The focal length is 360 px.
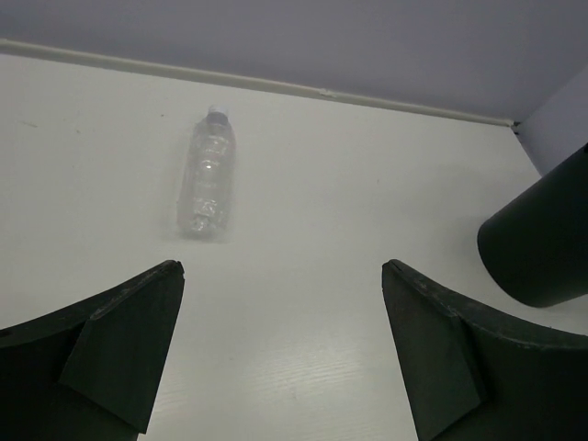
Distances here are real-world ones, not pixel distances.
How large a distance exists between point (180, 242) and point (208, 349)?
13.7cm

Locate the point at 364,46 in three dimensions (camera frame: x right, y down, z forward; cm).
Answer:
(12.4, -32.8, 65.3)

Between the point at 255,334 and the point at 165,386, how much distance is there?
0.108 m

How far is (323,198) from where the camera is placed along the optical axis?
561 millimetres

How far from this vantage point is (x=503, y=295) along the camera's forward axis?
22.61 inches

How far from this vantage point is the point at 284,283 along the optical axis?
0.464 m

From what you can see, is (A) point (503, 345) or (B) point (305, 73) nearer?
(A) point (503, 345)

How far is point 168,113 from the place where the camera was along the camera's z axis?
552mm

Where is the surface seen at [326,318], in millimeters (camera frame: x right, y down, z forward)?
(38, 118, 457)

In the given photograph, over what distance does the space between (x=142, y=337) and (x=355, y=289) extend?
1.327ft

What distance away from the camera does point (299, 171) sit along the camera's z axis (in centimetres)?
57.4

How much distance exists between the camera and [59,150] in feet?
1.514

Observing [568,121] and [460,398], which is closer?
[460,398]

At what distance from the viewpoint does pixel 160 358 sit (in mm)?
126

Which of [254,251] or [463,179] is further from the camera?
[463,179]

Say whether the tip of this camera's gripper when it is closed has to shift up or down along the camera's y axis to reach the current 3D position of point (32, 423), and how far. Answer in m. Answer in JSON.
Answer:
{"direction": "down", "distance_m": 0.022}

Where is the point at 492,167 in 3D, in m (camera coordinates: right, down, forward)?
(0.416, -0.123, 0.756)

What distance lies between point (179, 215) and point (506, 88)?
2.528 feet

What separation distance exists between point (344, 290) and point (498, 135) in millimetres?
618

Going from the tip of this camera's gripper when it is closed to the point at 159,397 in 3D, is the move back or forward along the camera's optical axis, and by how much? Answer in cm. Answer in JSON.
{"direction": "forward", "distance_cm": 20.6}

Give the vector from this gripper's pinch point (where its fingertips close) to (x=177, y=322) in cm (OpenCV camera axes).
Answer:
(-12.6, 9.1, 24.9)

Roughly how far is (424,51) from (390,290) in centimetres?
68.3

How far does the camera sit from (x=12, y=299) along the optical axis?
1.180 ft

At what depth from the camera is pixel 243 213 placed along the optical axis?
1.640ft

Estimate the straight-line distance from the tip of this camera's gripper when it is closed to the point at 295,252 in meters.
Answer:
0.344

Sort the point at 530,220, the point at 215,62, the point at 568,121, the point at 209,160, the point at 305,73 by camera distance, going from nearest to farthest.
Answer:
the point at 209,160, the point at 530,220, the point at 215,62, the point at 305,73, the point at 568,121

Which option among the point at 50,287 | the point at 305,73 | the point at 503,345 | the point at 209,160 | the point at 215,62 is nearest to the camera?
the point at 503,345
